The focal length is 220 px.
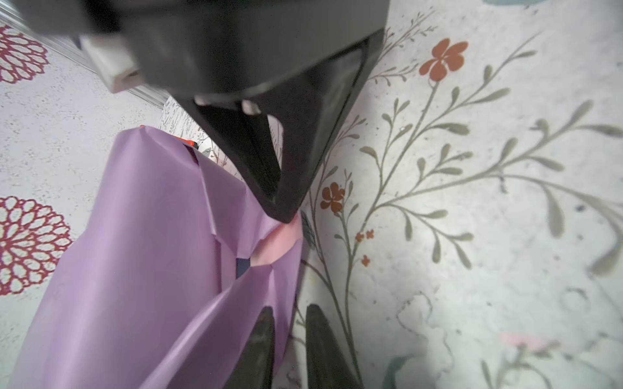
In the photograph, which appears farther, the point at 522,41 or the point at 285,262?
the point at 285,262

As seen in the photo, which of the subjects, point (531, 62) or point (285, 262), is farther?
point (285, 262)

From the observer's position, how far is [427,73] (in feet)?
0.307

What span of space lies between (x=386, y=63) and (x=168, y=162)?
0.129 metres

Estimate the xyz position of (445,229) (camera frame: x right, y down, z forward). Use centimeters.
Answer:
(5.0, 1.2, 7.3)

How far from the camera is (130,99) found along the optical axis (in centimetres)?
63.2

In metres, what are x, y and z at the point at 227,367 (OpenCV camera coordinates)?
(-0.031, 0.073, 0.097)

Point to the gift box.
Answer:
(241, 267)

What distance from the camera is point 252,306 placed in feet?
0.365

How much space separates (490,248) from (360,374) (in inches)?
2.25

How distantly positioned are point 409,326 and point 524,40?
0.097 m

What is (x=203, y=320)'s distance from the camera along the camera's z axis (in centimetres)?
10.1

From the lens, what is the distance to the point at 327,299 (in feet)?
0.305

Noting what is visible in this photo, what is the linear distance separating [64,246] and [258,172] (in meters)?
0.563

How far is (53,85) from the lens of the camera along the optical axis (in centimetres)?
51.8

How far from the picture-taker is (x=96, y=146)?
1.735ft

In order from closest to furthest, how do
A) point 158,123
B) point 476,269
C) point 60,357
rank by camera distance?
point 476,269, point 60,357, point 158,123

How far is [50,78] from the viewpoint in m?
0.520
